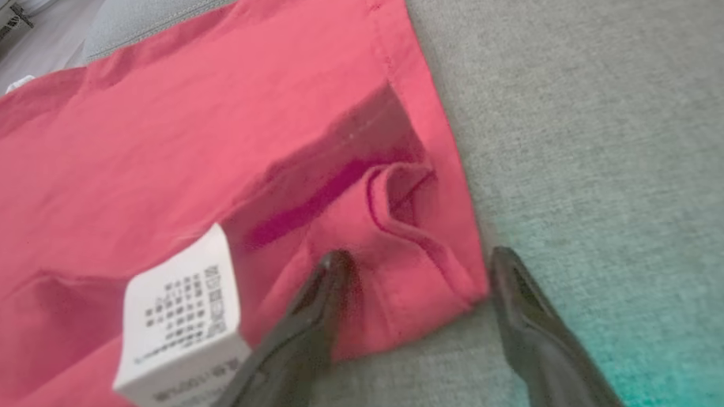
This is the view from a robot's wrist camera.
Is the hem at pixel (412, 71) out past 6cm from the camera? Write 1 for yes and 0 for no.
1

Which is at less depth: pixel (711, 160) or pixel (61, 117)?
pixel (711, 160)

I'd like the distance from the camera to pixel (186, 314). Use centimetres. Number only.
8.5

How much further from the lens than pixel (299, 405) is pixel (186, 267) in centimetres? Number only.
2.0

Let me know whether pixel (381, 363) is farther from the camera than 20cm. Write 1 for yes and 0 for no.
0

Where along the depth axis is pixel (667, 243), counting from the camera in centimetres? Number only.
8.2

